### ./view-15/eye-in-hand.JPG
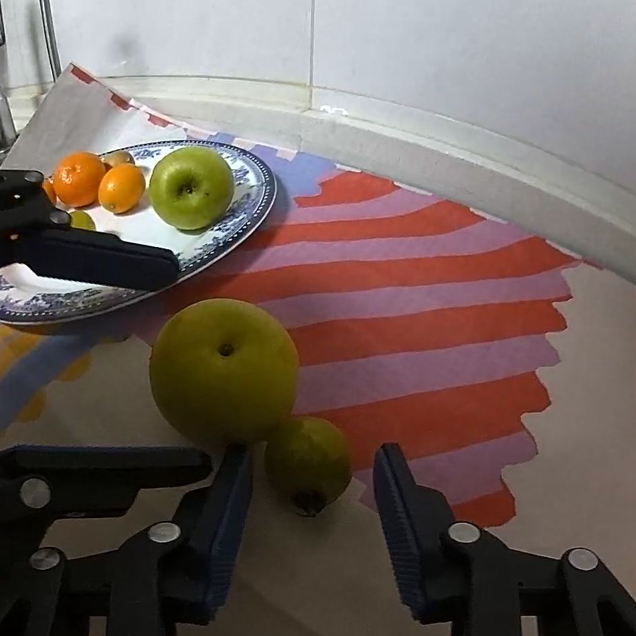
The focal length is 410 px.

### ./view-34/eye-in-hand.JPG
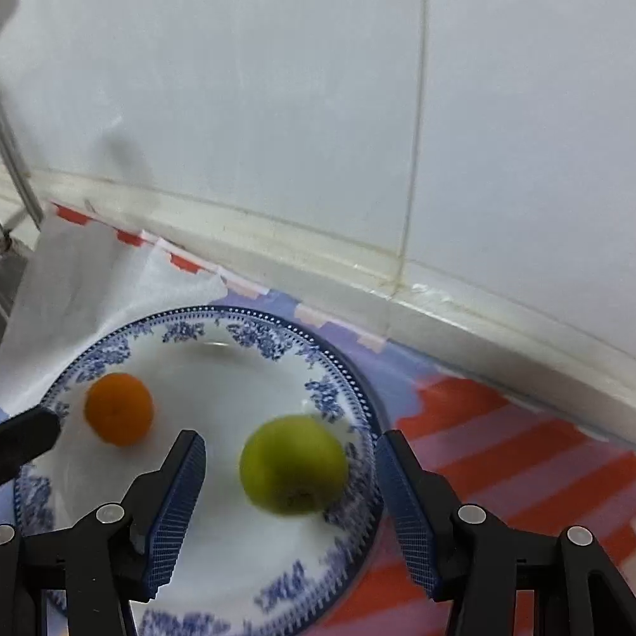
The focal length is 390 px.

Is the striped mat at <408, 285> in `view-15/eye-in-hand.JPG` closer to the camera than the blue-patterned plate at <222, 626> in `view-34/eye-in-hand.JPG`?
no
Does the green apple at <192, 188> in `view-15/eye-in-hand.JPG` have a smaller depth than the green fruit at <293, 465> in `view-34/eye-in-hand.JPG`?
no
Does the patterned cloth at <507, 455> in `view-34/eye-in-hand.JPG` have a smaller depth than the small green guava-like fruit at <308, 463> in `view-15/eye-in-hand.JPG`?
no
